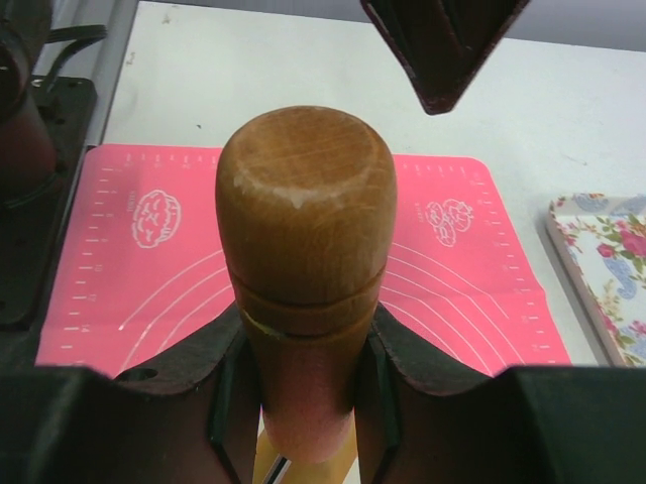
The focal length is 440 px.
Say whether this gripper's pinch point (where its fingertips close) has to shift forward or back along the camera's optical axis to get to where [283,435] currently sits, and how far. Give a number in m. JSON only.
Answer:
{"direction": "back", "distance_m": 0.025}

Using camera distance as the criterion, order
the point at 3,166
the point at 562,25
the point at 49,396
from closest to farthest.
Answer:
the point at 49,396 < the point at 3,166 < the point at 562,25

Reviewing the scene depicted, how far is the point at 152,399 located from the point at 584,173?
1.374ft

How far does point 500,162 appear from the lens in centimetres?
36.8

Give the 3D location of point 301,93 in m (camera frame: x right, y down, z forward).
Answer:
(-0.019, -0.128, 0.376)

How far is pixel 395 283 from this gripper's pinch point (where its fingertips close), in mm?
142

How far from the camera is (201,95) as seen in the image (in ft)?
1.160

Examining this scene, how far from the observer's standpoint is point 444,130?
1.247 ft

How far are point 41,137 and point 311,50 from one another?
0.842 feet

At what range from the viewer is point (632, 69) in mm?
499

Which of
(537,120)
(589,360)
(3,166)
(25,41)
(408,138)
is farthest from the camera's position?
(537,120)

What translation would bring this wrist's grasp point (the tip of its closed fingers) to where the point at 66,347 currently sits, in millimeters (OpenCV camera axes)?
(-129, 37, 76)

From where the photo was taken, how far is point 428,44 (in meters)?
0.174

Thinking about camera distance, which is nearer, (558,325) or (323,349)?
(323,349)

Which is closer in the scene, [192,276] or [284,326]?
[284,326]

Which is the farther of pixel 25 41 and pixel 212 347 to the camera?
pixel 25 41

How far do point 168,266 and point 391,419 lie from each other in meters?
0.212

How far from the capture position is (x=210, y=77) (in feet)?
1.210

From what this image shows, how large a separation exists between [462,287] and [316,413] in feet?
0.660

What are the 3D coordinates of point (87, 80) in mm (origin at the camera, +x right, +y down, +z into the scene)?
(-180, -124, 329)

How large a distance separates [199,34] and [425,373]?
0.413m

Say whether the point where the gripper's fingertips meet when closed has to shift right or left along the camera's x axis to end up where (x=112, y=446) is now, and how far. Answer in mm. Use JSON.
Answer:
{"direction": "left", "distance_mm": 17}

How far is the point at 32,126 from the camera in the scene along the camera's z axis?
9.28 inches

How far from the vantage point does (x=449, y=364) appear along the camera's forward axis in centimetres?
8.2

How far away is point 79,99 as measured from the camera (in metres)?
0.315

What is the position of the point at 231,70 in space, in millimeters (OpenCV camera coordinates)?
(-80, -150, 380)

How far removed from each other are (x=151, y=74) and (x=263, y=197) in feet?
1.150
